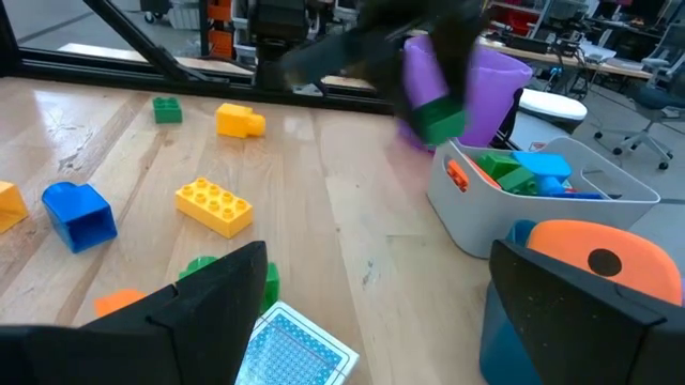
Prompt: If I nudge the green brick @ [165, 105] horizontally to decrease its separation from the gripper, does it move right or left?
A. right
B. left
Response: A.

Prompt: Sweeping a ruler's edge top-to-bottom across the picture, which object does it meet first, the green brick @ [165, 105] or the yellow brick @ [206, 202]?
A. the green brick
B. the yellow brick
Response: A.

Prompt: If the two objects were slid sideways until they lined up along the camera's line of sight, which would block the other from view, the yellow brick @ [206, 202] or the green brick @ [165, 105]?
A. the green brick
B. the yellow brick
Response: B.

